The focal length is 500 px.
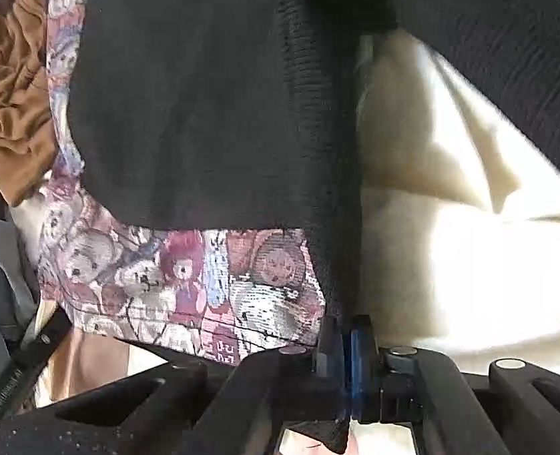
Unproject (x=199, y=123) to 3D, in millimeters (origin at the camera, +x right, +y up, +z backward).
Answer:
(-39, 49, -232)

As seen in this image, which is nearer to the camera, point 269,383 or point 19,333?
point 269,383

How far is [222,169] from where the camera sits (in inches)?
8.59

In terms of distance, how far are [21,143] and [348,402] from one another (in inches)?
17.64

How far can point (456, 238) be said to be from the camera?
14.7cm

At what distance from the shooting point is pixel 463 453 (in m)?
0.059

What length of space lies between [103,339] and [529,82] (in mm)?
310

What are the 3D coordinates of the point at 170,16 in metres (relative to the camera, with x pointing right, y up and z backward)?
(-0.066, 0.121, -0.264)

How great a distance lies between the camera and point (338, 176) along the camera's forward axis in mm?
145

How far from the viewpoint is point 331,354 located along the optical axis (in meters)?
0.111

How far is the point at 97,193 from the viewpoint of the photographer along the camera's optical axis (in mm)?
313

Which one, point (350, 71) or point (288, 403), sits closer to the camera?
point (288, 403)

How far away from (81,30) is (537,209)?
13.81 inches

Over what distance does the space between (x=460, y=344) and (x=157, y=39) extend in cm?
23.4

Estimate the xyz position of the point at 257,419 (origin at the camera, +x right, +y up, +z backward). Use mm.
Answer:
(-4, -30, -74)

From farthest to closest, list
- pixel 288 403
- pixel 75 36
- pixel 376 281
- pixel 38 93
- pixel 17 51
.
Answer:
pixel 17 51
pixel 38 93
pixel 75 36
pixel 376 281
pixel 288 403

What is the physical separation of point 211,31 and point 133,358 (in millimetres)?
199

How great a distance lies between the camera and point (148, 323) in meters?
0.266

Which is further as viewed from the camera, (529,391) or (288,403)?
(288,403)

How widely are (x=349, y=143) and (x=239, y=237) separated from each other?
79mm

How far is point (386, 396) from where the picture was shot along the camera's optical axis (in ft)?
0.317

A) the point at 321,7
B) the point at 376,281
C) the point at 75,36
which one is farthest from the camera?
the point at 75,36

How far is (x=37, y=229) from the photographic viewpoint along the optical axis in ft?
1.446
